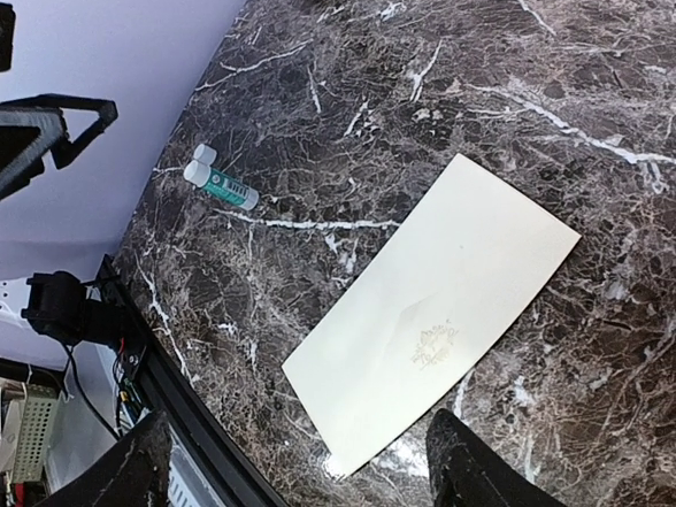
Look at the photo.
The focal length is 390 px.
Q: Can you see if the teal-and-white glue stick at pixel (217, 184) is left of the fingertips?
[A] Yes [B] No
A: A
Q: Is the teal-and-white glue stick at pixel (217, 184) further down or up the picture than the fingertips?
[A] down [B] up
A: B
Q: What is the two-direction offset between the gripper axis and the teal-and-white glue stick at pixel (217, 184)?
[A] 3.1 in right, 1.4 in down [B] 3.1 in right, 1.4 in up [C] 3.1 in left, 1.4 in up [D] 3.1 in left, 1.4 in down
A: D
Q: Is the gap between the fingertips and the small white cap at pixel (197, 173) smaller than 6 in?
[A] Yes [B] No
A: B
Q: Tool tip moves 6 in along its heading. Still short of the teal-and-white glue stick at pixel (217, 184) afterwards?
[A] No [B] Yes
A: B
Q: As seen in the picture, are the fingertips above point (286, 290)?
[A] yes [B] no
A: B
